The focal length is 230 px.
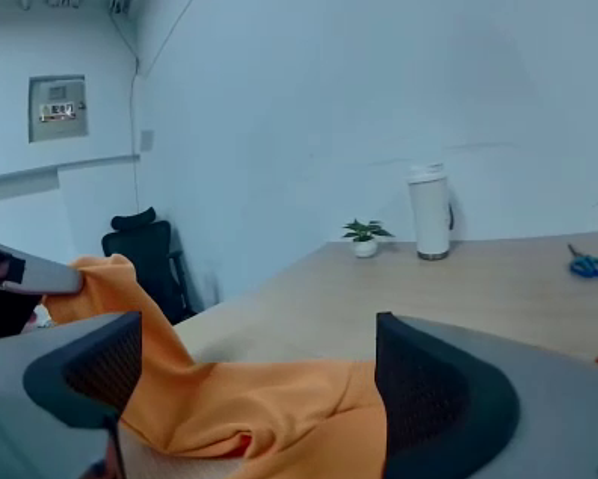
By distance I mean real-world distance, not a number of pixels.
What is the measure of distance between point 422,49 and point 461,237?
1.503 ft

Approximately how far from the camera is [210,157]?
40.32 inches

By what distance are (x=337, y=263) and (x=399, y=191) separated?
24.8 cm

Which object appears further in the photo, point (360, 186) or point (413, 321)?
point (360, 186)

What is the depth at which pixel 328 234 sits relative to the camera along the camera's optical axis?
76.0cm

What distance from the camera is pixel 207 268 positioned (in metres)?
1.36

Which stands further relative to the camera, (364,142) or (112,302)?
(364,142)

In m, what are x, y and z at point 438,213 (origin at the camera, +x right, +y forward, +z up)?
(0.286, 0.446, 0.045)

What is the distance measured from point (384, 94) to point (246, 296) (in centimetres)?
59.1

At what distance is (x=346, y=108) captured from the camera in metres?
0.58

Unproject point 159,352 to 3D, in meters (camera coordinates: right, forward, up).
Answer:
(-0.145, 0.211, -0.130)

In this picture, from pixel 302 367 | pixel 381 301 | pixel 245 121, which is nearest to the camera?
pixel 302 367

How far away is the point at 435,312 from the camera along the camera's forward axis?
31.7cm

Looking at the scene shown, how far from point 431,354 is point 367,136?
61.2 centimetres

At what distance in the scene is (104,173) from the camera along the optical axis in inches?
50.30

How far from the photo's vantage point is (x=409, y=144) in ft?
1.73

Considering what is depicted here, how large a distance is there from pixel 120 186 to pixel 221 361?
176.3 cm

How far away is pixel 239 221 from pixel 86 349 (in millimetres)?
1001

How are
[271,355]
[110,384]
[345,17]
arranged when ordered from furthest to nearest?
[345,17], [271,355], [110,384]

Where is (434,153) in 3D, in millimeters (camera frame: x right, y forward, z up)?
(331, 503, 193)

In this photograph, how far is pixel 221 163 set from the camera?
988 millimetres

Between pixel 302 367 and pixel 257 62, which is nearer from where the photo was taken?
pixel 302 367

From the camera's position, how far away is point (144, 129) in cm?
138.7
